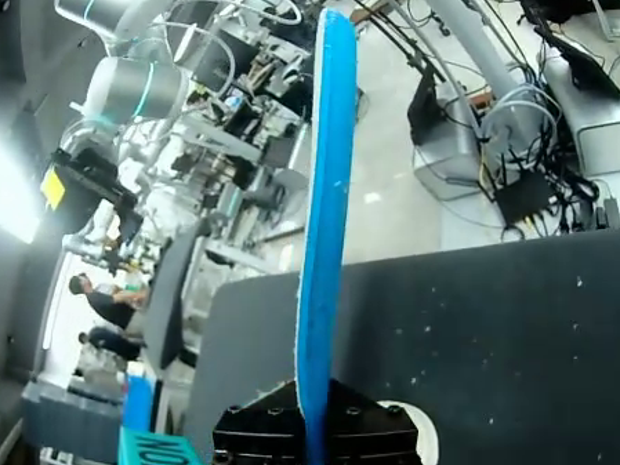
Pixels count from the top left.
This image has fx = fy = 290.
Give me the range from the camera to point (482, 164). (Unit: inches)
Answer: 31.4 inches
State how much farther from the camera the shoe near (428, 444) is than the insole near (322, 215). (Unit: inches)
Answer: 3.0 inches
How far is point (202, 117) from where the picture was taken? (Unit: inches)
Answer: 74.1 inches
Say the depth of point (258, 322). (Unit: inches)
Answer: 17.0 inches
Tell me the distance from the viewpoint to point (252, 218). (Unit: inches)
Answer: 110.2 inches
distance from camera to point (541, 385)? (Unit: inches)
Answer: 4.7 inches
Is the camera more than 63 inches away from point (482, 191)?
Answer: no
